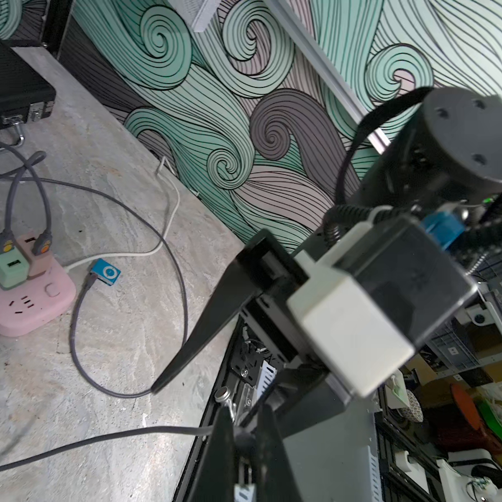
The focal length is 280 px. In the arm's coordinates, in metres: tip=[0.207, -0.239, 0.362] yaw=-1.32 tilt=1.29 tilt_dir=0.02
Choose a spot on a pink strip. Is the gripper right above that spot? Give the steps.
Pink strip: at (23, 312)
Going straight down, the gripper lands at: (43, 495)
Gap right in the image ≈ -0.098 m
Gap up in the image ≈ 0.161 m
Image right, in the arm's axes = (cos(yaw), sin(yaw)) = (cos(-1.32), sin(-1.32)) = (0.248, -0.969)
Image up, in the arm's axes = (-sin(yaw), cos(yaw)) = (0.969, 0.248)
Move = gap right * image right + gap up * image up = -0.098 * (0.248, -0.969) + 0.161 * (0.969, 0.248) = (0.132, 0.135) m
New position = tip + move = (0.207, -0.239) + (0.132, 0.135) = (0.339, -0.104) m
Length of the move = sqrt(0.132^2 + 0.135^2) = 0.189 m
Lined up (within 0.02 m)? 0.189 >= 0.02, so no
